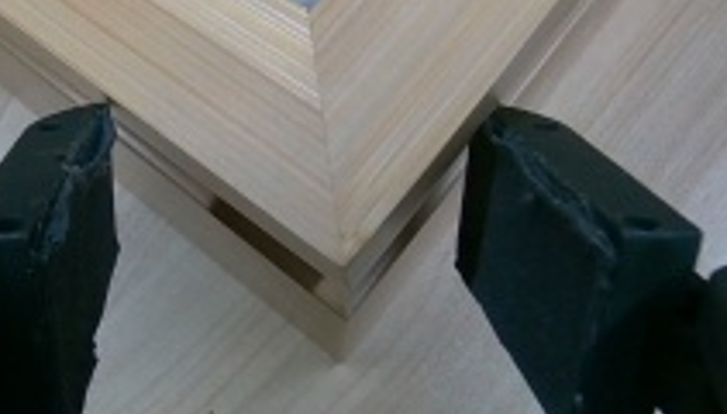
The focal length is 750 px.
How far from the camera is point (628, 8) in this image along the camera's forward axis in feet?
0.68

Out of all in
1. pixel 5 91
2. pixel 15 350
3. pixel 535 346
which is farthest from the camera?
pixel 5 91

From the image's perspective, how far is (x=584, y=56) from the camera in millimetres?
204

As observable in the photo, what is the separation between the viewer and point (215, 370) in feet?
0.58

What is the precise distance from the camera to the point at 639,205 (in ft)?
0.28

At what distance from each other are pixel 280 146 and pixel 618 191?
0.04 meters

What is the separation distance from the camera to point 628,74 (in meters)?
0.20

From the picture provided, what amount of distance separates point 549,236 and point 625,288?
0.01 meters

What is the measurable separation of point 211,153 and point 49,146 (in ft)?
0.07

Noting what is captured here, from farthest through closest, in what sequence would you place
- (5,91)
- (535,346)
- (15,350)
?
1. (5,91)
2. (535,346)
3. (15,350)

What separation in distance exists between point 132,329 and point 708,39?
0.17 metres

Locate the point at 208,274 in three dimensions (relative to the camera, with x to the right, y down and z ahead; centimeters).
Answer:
(-3.9, 1.7, 18.5)

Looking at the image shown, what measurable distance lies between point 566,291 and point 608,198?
0.01 metres

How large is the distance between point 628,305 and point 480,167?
0.03 meters

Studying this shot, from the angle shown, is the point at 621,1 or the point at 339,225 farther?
the point at 621,1

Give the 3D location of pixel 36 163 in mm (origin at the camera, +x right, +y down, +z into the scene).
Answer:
(-40, -5, 85)

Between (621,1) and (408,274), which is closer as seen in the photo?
(408,274)

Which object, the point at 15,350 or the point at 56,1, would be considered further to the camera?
the point at 56,1

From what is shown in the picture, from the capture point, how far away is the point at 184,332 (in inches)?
7.11

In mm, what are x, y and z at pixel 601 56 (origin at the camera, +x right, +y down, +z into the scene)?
(60, -39, 204)

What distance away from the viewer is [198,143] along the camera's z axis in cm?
9.6

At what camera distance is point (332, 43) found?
0.10 meters

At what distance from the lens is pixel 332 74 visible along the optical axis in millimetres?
99
